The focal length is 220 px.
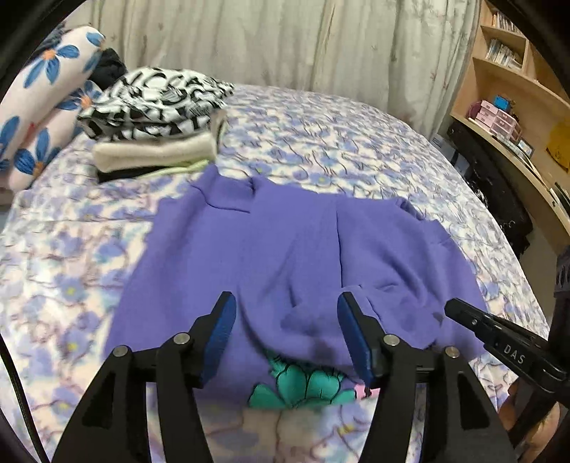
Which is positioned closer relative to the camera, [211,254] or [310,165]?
[211,254]

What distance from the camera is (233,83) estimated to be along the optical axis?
3.398ft

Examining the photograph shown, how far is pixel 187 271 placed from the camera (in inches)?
8.61

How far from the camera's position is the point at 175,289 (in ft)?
0.649

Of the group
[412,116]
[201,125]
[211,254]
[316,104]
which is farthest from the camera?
[412,116]

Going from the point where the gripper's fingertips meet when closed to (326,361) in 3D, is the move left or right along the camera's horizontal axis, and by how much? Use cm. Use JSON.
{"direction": "right", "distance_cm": 3.1}

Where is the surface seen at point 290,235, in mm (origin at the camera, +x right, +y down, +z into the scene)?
(8, -6, 233)

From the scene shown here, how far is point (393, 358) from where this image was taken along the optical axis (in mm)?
63

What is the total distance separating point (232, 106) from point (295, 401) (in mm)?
772

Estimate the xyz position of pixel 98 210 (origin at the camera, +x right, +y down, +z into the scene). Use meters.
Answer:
(-0.313, -0.053, 0.270)

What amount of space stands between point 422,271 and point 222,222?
25.9cm

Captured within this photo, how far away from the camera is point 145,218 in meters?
0.283

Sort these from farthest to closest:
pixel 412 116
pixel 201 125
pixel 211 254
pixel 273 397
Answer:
pixel 412 116
pixel 201 125
pixel 211 254
pixel 273 397

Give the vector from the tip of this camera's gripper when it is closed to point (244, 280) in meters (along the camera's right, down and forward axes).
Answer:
(-0.034, 0.000, 0.060)

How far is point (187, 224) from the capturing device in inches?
9.58

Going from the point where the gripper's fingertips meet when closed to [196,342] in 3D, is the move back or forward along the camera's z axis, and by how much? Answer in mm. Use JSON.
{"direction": "back", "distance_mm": 57}

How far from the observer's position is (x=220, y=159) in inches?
16.43

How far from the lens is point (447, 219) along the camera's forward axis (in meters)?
0.443

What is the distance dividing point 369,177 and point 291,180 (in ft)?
0.651

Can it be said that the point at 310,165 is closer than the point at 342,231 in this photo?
No

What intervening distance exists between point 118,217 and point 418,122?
1.482 metres

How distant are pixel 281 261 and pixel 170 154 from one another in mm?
307

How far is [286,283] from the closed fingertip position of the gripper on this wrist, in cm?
6.7

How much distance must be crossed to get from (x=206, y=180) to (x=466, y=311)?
0.338 m

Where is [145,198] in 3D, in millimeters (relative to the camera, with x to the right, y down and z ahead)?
(-233, -73, 312)

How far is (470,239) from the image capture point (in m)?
0.406

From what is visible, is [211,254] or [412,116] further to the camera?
[412,116]
